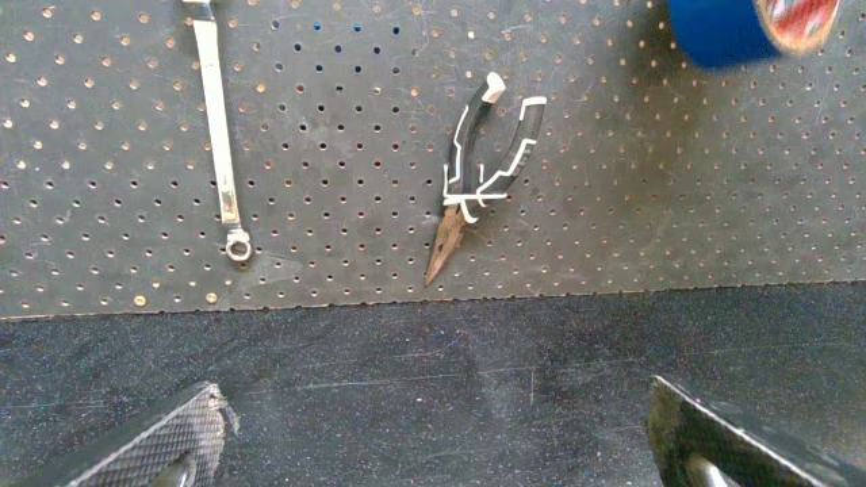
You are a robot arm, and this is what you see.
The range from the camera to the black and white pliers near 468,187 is 33.3 cm.
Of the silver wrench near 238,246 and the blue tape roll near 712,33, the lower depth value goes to the blue tape roll.
